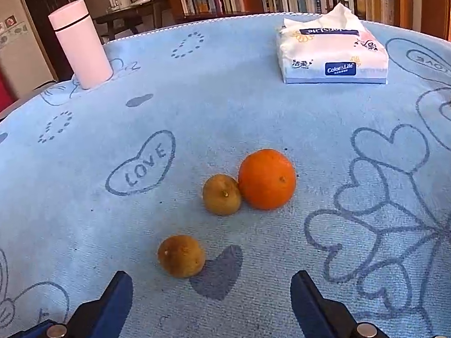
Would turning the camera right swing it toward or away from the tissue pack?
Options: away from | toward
toward
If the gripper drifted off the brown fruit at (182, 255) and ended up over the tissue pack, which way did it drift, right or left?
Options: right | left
right
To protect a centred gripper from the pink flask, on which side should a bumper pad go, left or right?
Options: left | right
left
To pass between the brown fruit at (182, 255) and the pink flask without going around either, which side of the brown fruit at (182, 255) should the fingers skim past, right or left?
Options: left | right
left
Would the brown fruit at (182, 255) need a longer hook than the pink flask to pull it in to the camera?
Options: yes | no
no
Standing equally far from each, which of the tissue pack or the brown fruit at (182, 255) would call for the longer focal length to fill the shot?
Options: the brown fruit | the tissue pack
the brown fruit
